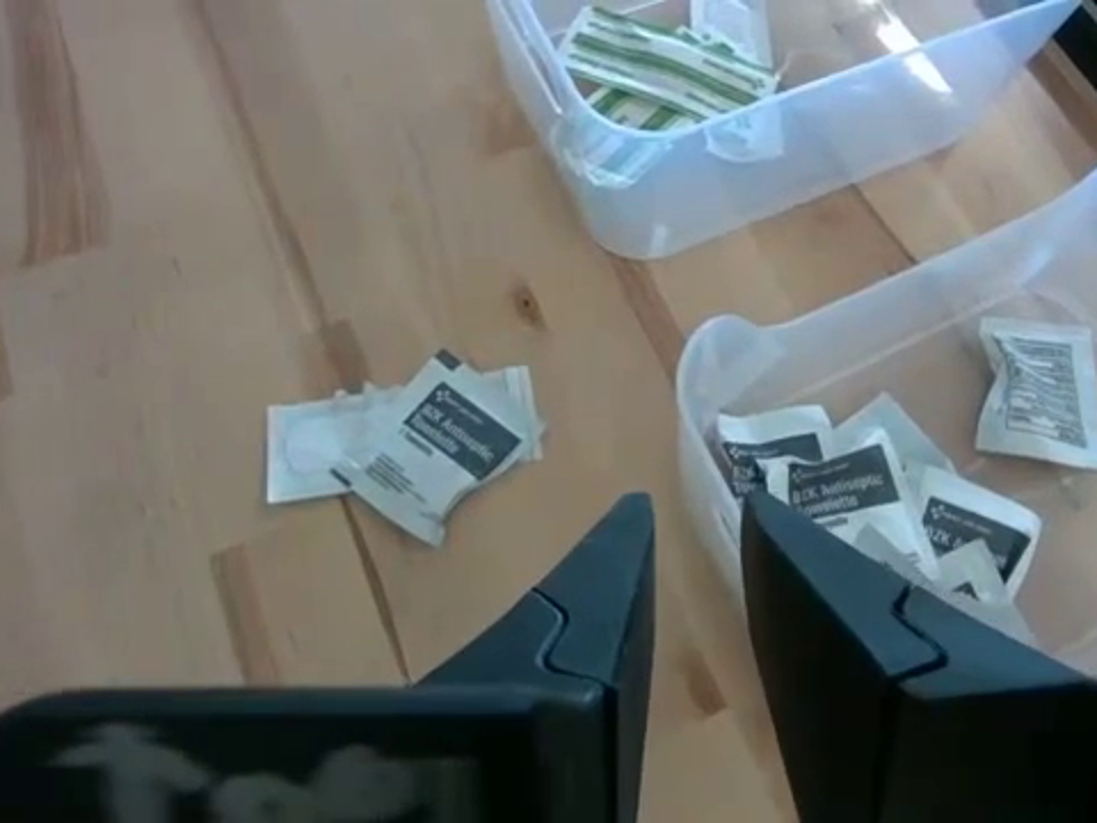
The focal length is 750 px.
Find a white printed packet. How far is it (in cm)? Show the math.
Pixel: (970, 515)
Edge pixels: (921, 509), (1030, 555)
Span in the image = √((1030 − 921)² + (555 − 509)²) = 118 px
Actual span ≈ 3.9 cm
Distance = focal length × actual span ÷ span in the image = 750 × 3.9 ÷ 118 = 24.8 cm
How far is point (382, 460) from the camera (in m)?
0.25
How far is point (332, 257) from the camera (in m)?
0.28
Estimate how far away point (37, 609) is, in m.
0.23
